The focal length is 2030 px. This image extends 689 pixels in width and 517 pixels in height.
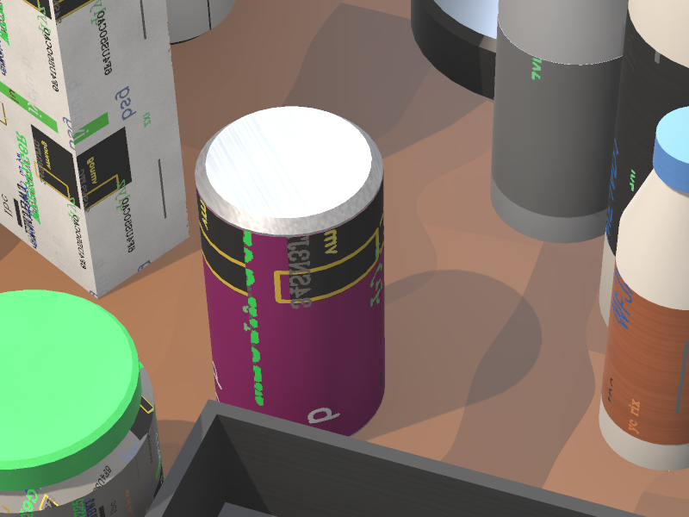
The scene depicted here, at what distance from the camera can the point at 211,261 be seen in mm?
719

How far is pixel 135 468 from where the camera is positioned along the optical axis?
2.229ft

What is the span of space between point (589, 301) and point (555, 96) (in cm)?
8.8

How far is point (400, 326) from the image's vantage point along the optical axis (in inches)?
32.22

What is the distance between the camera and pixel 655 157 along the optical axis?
680 mm

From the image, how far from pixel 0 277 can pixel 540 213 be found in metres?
0.225

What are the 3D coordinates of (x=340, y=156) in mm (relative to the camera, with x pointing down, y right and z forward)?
(-36, -1, 709)

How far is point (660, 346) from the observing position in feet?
2.352

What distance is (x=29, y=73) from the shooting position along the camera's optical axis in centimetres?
76.8

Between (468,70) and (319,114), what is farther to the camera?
(468,70)

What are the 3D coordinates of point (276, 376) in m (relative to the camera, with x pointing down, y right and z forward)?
(0.043, -0.025, 0.739)

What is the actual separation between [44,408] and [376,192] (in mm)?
136

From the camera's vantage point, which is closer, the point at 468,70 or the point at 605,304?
the point at 605,304

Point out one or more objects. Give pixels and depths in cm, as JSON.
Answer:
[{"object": "can", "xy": [294, 266], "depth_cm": 69.8}]

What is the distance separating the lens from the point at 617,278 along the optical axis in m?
0.719

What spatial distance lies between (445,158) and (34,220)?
0.182m

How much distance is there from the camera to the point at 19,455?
0.651 meters

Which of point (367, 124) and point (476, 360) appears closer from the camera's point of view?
point (476, 360)
